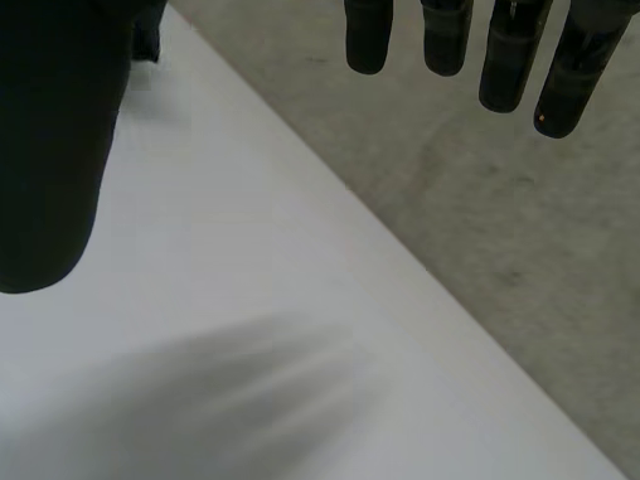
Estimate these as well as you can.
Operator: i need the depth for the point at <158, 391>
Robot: 0.234 m
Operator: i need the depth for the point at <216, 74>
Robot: 0.720 m
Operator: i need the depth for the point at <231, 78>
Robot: 0.758 m
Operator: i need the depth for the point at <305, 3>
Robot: 0.750 m
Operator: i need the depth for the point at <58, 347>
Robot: 0.220 m
